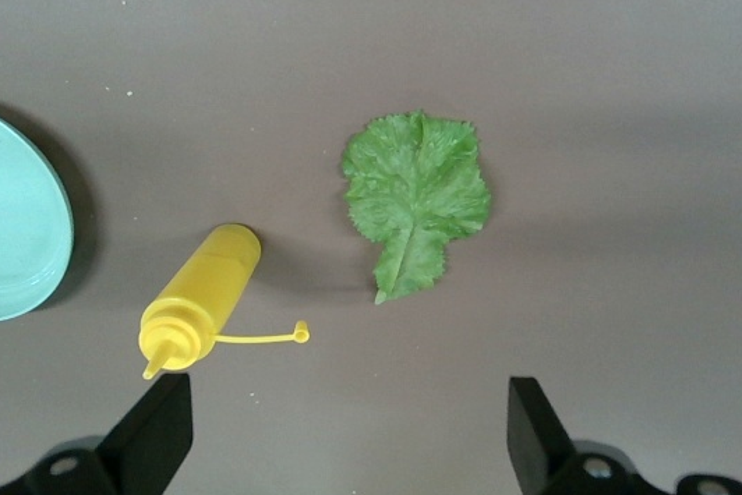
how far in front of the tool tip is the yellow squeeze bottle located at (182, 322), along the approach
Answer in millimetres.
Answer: ~159 mm
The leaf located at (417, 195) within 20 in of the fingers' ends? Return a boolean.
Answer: true
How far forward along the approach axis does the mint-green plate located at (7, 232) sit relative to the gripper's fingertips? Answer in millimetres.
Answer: ~303 mm
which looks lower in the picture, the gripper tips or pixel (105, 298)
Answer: the gripper tips
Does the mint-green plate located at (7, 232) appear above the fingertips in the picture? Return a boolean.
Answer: true
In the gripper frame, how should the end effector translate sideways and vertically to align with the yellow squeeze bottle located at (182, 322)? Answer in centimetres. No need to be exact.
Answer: left: 11 cm; down: 4 cm
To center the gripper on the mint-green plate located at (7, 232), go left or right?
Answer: left
